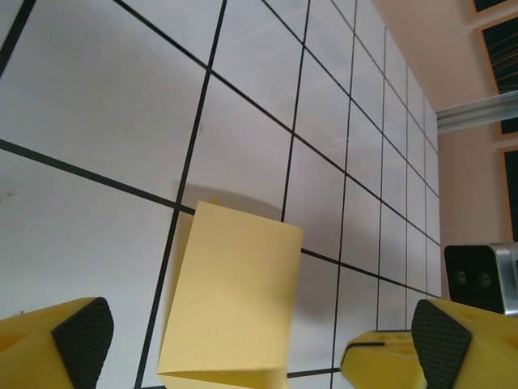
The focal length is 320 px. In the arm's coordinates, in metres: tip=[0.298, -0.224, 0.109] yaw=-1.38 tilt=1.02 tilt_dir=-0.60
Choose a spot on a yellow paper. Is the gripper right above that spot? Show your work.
Yellow paper: at (229, 323)
Spot straight below the gripper: (108, 288)
Gap right in the picture ~ 0.073 m
Gap up in the picture ~ -0.025 m
Picture right, in the arm's axes = (cos(yaw), sin(yaw)) = (cos(-1.38), sin(-1.38)) = (0.190, -0.982)
Picture up, in the arm's axes = (-sin(yaw), cos(yaw)) = (0.982, 0.190)
Move = gap right * picture right + gap up * picture up = 0.073 * (0.190, -0.982) + (-0.025) * (0.982, 0.190) = (-0.011, -0.076) m
New position = tip + move = (0.298, -0.224) + (-0.011, -0.076) = (0.287, -0.300) m
Distance to move = sqrt((-0.011)**2 + (-0.076)**2) = 0.077 m
Lined up (within 0.02 m)? 0.077 >= 0.02, so no
